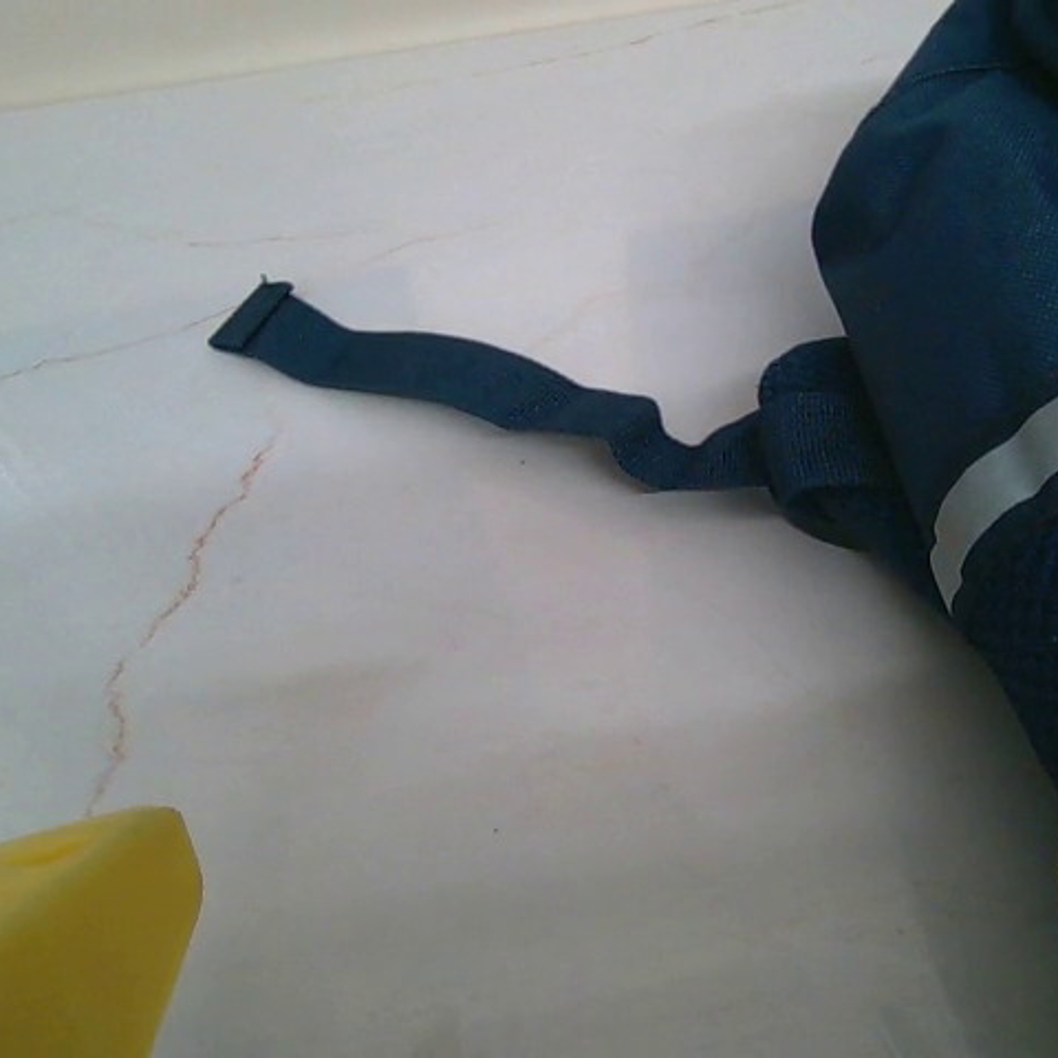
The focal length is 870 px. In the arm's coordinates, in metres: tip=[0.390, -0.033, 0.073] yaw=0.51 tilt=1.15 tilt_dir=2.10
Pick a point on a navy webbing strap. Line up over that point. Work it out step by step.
Navy webbing strap: at (812, 446)
Going straight down, the gripper lands at: (648, 978)
Error right in the image ~ 0.036 m
Error up in the image ~ 0.089 m
Image right, in the arm's axes = (cos(yaw), sin(yaw)) = (cos(0.51), sin(0.51)) = (0.873, 0.488)
Image up, in the arm's axes = (-sin(yaw), cos(yaw)) = (-0.488, 0.873)
Move = error right * image right + error up * image up = 0.036 * (0.873, 0.488) + 0.089 * (-0.488, 0.873) = (-0.012, 0.095) m
Goal = tip + move = (0.390, -0.033) + (-0.012, 0.095) = (0.378, 0.062) m
Distance to move = sqrt((-0.012)**2 + 0.095**2) = 0.096 m
Lined up already (within 0.02 m)? 0.096 >= 0.02, so no
